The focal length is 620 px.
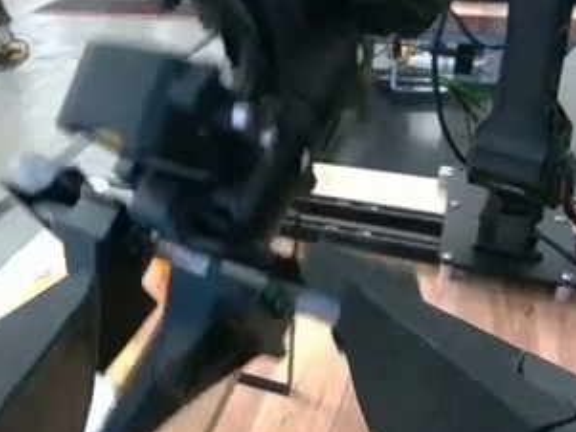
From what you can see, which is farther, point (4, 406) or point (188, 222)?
point (188, 222)

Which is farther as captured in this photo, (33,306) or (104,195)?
(104,195)

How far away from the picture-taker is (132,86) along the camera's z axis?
0.685 ft

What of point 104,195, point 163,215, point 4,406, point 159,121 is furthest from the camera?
point 104,195

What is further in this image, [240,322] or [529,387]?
[240,322]

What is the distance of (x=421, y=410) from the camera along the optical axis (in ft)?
0.28

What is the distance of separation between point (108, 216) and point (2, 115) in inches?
126.12

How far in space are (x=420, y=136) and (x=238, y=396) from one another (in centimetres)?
221.0

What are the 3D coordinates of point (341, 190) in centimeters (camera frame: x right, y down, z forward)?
(6.3, -3.3, 81.2)

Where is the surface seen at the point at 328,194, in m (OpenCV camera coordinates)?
(0.046, -0.029, 0.807)

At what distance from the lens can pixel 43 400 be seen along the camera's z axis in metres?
0.07

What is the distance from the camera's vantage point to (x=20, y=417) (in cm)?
6.2

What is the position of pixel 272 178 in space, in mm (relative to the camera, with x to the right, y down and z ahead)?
(-7, -14, 237)

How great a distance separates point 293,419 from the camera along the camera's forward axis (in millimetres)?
516

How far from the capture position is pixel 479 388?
0.07 metres

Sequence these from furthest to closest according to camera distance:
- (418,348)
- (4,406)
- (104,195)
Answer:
(104,195) > (418,348) > (4,406)

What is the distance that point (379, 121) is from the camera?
2.74 m

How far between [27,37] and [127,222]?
175.07 inches

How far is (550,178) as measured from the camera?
0.61 meters

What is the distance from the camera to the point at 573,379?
7.5 cm

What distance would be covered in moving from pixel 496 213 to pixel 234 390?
12.50 inches

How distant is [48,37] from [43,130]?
61.29 inches
